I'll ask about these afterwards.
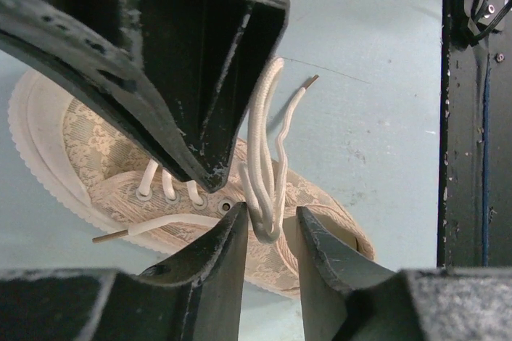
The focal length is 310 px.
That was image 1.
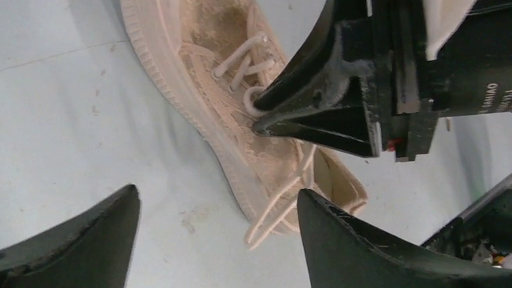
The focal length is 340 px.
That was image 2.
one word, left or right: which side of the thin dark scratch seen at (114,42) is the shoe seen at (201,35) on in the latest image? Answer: right
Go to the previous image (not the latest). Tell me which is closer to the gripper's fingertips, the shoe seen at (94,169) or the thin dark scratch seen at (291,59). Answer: shoe
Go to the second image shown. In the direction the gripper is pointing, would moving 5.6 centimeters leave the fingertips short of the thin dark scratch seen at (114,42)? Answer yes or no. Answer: yes
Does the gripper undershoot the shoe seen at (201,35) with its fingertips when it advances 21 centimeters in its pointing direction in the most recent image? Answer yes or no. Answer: no
